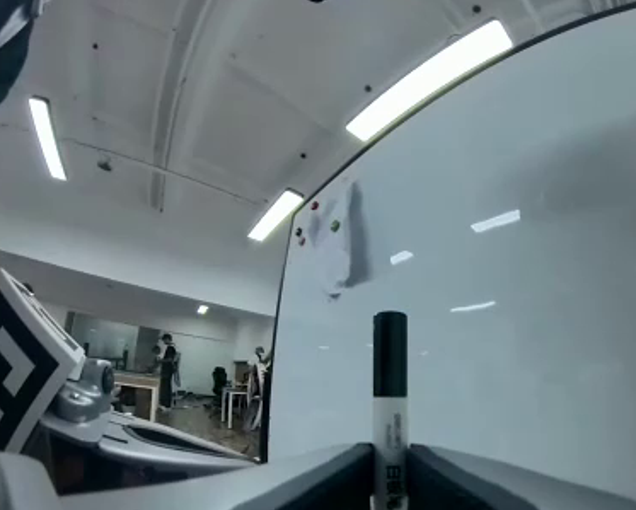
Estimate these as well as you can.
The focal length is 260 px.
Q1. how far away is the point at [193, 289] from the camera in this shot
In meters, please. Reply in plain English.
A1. Its depth is about 3.96 m.

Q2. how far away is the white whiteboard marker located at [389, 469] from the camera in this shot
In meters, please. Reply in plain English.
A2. Its depth is about 0.08 m.

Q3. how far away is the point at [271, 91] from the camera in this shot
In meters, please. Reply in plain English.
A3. Its depth is about 2.33 m.

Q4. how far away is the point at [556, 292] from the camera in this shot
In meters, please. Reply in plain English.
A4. Its depth is about 0.19 m.

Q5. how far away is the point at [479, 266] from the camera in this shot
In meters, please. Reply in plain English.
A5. Its depth is about 0.28 m.

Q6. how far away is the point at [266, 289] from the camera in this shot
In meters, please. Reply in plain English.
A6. Its depth is about 4.55 m.

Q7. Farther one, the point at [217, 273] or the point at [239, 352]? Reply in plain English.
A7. The point at [239, 352] is farther.

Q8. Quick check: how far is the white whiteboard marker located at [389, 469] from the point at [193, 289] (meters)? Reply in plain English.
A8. The distance is about 4.36 m.

